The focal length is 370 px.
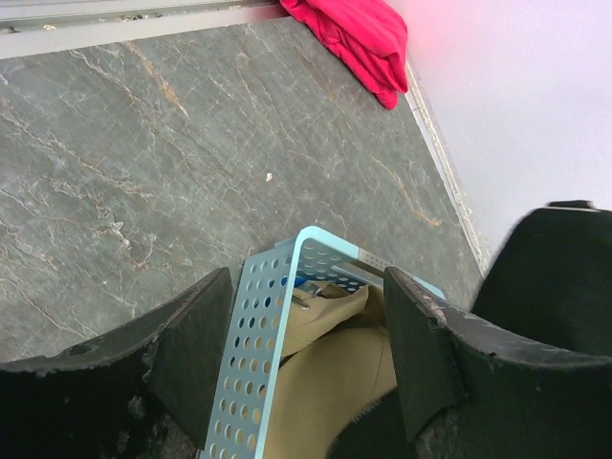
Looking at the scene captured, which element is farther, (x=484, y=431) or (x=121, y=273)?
(x=121, y=273)

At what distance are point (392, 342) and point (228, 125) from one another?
0.272 metres

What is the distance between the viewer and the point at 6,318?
21.3 cm

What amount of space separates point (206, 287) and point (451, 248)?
536 mm

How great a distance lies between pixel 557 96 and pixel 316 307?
439mm

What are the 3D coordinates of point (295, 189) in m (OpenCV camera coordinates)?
(-0.017, -0.040, 0.385)

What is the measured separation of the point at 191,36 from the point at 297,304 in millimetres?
257

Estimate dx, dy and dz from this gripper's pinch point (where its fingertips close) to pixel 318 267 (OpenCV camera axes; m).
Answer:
(0.008, 0.014, 0.177)

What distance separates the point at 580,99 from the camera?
0.475m

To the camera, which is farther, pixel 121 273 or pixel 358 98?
pixel 358 98

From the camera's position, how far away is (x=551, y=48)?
470 mm

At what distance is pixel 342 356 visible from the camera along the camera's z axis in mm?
296

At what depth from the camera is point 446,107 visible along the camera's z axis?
1.891ft

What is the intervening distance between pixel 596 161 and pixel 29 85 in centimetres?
61.8

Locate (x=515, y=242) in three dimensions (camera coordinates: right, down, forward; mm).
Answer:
(94, 6, 170)

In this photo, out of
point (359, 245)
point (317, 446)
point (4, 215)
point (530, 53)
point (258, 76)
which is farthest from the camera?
point (530, 53)

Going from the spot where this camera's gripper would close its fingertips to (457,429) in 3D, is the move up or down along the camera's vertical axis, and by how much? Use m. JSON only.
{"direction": "down", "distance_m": 0.022}

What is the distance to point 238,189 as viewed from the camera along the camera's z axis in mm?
338

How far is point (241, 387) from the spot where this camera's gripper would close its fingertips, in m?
0.143

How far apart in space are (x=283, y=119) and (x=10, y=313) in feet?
0.928

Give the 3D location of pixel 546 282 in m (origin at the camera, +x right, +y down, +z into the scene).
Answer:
(0.100, 0.023, 0.157)

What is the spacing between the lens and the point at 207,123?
33.0 cm

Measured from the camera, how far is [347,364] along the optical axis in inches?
11.50

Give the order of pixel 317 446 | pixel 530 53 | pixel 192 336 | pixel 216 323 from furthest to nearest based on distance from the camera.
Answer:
pixel 530 53
pixel 317 446
pixel 216 323
pixel 192 336

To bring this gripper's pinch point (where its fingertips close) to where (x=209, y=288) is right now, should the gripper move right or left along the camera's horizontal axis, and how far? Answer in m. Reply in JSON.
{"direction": "left", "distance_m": 0.030}

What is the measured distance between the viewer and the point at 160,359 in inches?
3.10
